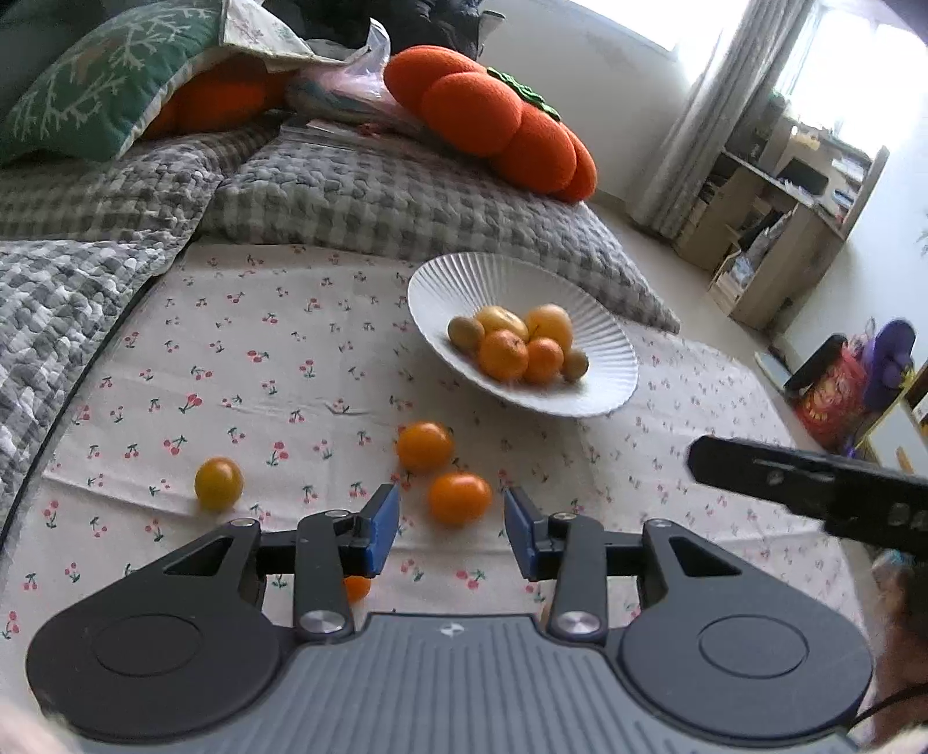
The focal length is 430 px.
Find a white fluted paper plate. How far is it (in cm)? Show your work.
Location: (449, 286)
Edge pixels: (410, 280), (635, 387)
Apparent size = √((635 − 410)² + (387 − 280)²) = 249 px
True size ≈ 21.0 cm
Distance from the camera = focal length × true size ÷ apparent size = 430 × 21.0 ÷ 249 = 36.3 cm
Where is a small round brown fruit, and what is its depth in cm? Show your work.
Location: (465, 333)
Edge pixels: (448, 326), (481, 341)
Apparent size = √((481 − 448)² + (341 − 326)²) = 36 px
True size ≈ 2.8 cm
Distance from the camera = focal length × true size ÷ apparent size = 430 × 2.8 ÷ 36 = 33.4 cm
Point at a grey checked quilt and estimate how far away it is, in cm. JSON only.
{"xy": [297, 192], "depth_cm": 38.9}
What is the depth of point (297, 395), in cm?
29.4
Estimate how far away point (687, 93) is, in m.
1.727
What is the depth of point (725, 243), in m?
2.041
